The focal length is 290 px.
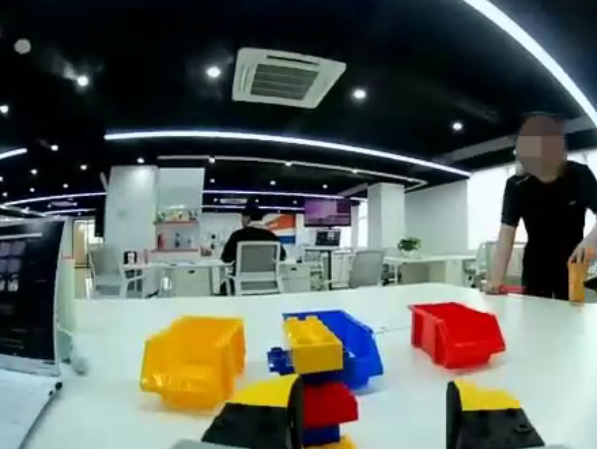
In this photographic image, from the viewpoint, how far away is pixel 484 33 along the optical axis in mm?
1735

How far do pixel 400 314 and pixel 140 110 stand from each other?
3893 millimetres

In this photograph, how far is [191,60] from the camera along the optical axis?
2403 mm

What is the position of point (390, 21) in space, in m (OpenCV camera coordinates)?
(0.654, -1.754, 1.901)

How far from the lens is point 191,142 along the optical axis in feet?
14.656

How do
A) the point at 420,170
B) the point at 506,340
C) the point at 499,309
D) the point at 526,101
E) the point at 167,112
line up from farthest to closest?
the point at 420,170
the point at 167,112
the point at 526,101
the point at 499,309
the point at 506,340

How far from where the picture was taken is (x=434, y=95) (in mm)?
2964

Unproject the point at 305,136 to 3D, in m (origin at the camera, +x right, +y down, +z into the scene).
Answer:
(0.063, -1.313, 4.192)

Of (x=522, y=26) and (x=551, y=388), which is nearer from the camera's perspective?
(x=551, y=388)

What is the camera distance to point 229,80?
2.843m

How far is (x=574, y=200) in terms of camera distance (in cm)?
69.2

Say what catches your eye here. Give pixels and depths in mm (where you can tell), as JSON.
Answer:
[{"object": "white table", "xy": [565, 377], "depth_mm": 232}, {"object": "monitor", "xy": [10, 295]}, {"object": "yellow bin", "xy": [195, 359]}, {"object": "red bin", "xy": [456, 332]}, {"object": "blue bin", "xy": [362, 354]}]

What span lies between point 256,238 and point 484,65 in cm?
299.0

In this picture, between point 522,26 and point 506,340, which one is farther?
point 522,26

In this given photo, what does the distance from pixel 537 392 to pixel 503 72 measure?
3.276 metres

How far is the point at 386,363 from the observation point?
41.8 centimetres

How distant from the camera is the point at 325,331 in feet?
0.641

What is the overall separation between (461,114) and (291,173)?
124.40 inches
